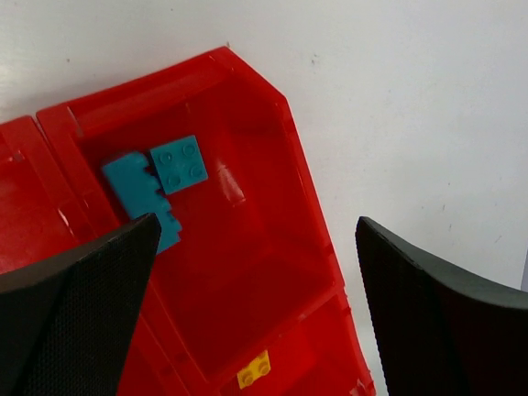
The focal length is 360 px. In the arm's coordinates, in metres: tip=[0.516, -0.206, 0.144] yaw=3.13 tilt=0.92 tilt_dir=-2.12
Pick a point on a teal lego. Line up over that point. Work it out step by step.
Teal lego: at (136, 187)
Going straight down, the gripper lands at: (175, 187)
Gap right in the image ≈ -0.028 m
Gap up in the image ≈ 0.004 m
Image right, in the arm's axes = (cos(yaw), sin(yaw)) = (cos(3.13), sin(3.13)) = (-1.000, 0.012)
Image up, in the arm's axes = (-sin(yaw), cos(yaw)) = (-0.012, -1.000)
Move = gap right × image right + gap up × image up = -0.028 × (-1.000, 0.012) + 0.004 × (-0.012, -1.000) = (0.028, -0.004) m
Target = tip + move = (0.516, -0.206) + (0.028, -0.004) = (0.544, -0.210) m
Distance to move = √(0.028² + (-0.004)²) = 0.028 m
Already lined up (within 0.02 m)? 0.028 ≥ 0.02, so no
